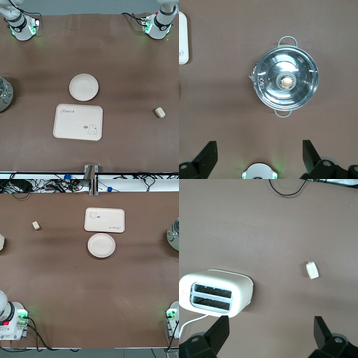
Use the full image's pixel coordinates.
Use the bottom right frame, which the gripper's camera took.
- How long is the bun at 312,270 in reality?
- 6.9 cm
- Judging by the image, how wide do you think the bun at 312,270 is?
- 4.0 cm
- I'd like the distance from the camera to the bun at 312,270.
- 56.2 cm
